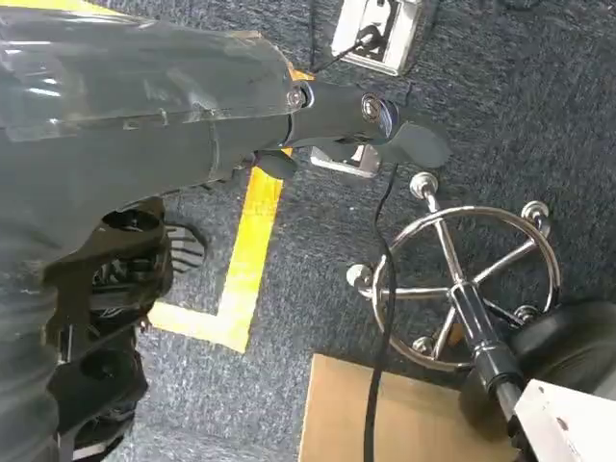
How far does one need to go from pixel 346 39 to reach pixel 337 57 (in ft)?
0.102

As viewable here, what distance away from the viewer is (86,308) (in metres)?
0.322

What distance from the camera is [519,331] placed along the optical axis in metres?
0.630

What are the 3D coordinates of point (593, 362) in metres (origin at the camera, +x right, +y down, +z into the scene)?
(0.477, 0.220, 0.653)

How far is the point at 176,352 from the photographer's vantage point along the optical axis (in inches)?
35.57

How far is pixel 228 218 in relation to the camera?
0.789 meters

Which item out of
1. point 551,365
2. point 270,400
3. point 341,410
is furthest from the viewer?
point 270,400

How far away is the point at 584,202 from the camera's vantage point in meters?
0.709

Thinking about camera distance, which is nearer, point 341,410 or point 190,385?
point 341,410

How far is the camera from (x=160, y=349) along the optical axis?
0.904m

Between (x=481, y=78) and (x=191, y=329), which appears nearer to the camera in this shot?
(x=481, y=78)

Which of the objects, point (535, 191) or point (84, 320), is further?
point (535, 191)

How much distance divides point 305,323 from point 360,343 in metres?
0.121

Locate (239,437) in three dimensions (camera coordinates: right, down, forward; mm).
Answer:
(-156, 476, 973)

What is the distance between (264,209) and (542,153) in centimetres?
50.0

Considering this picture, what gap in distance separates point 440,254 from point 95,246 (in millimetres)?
609

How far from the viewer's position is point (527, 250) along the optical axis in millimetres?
664

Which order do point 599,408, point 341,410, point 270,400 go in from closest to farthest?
point 599,408, point 341,410, point 270,400

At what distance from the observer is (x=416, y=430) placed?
75.1 centimetres

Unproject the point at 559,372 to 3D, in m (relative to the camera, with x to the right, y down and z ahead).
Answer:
(0.404, 0.229, 0.633)

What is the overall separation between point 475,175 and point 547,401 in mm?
635

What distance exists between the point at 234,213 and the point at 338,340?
333 millimetres

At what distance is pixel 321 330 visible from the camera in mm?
854
